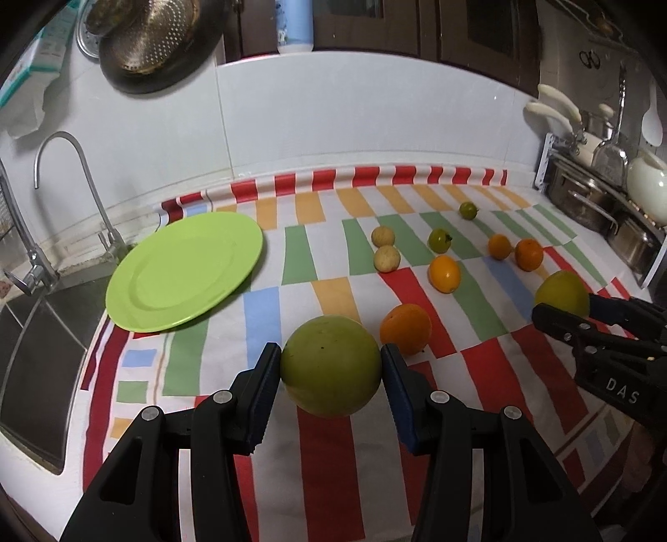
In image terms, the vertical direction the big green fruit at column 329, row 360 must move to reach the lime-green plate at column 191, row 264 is up.
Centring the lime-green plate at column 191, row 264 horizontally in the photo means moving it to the right.
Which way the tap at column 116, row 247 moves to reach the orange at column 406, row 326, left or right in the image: right.
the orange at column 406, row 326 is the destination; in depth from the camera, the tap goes closer
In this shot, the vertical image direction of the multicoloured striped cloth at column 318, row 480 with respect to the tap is down.
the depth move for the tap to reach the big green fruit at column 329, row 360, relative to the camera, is closer
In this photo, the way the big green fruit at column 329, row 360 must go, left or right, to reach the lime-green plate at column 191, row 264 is left.
